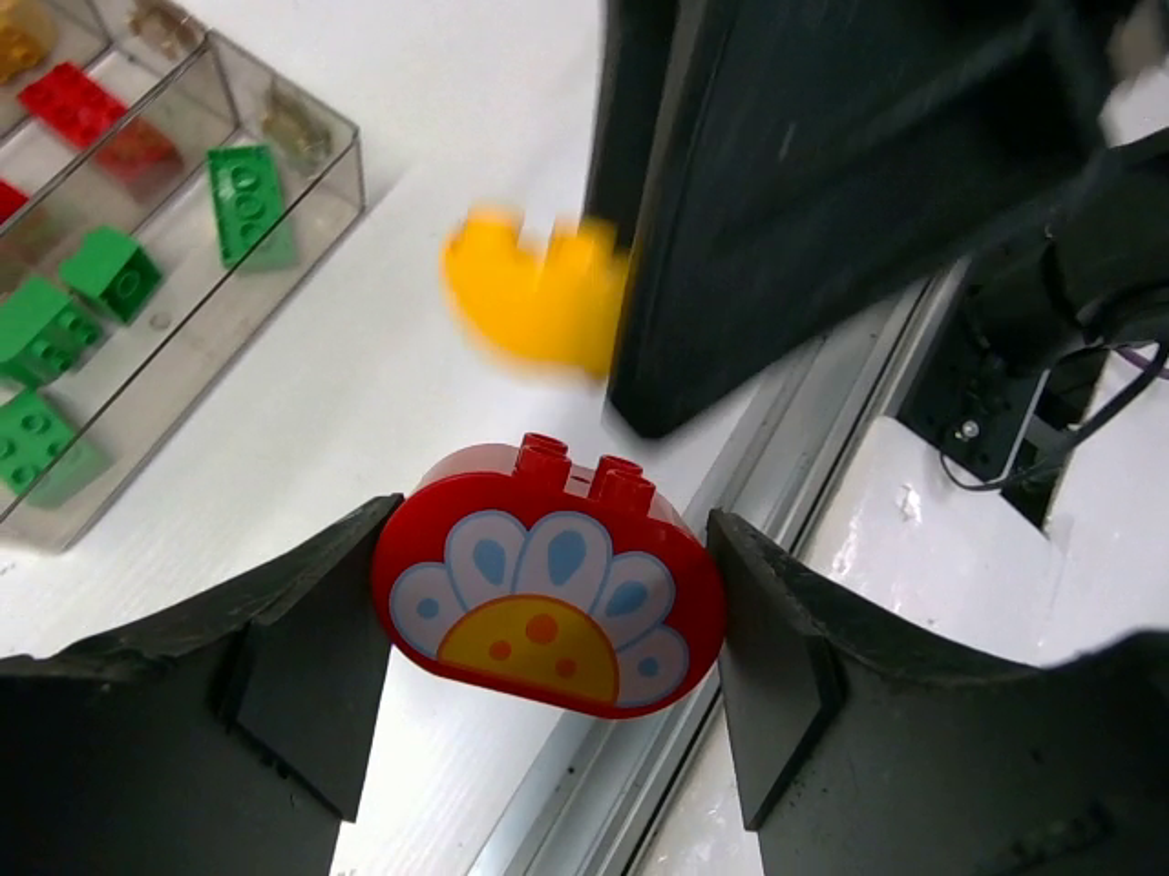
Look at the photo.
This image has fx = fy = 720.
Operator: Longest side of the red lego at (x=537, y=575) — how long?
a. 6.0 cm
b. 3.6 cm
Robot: a
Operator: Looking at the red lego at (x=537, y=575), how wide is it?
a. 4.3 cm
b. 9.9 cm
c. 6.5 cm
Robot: a
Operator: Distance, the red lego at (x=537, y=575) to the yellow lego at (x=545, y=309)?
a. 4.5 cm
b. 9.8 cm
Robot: a
